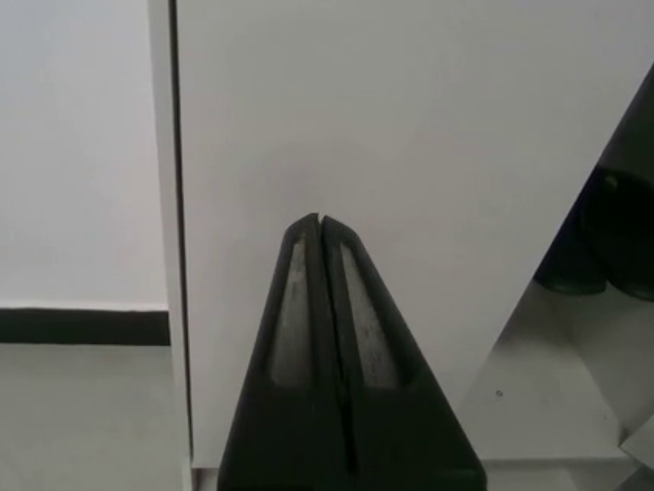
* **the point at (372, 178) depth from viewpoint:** 28.6cm
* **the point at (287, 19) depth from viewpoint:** 22.2cm
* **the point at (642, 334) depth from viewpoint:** 59.4cm
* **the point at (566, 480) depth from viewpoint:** 70.1cm
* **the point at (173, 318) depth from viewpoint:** 32.6cm
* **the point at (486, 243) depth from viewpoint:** 33.7cm
